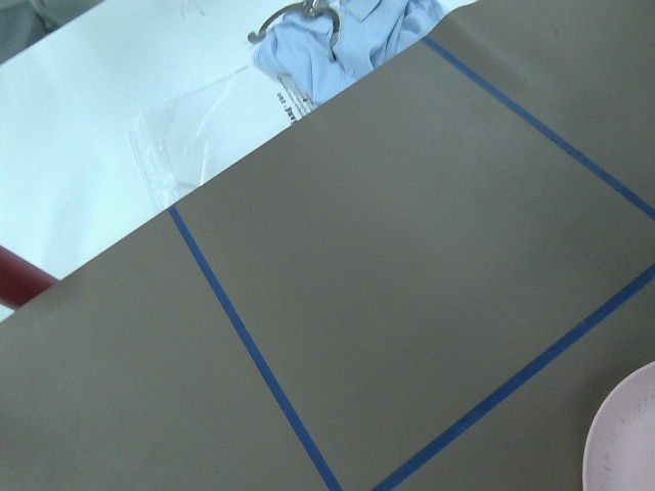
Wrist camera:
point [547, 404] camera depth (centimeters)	39.9
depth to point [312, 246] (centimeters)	49.0
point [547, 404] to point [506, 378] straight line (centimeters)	3.7
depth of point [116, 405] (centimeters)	45.5
